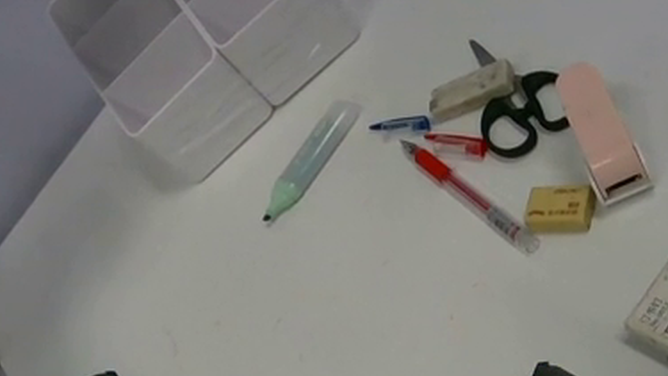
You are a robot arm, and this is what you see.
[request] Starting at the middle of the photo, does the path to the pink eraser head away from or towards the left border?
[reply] Away from
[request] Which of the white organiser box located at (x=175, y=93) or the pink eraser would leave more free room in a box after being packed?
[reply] The pink eraser
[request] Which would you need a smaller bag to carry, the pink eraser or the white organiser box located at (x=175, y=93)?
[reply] The pink eraser
